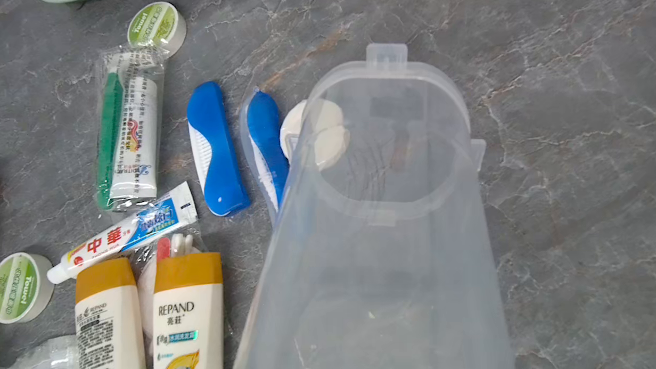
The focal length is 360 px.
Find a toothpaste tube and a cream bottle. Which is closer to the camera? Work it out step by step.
Toothpaste tube: at (170, 214), depth ≈ 24.7 cm
Cream bottle: at (109, 332), depth ≈ 21.5 cm
Depths: 21.5 < 24.7
Answer: cream bottle
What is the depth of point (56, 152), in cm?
28.8
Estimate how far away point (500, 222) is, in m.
0.205
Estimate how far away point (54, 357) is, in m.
0.225
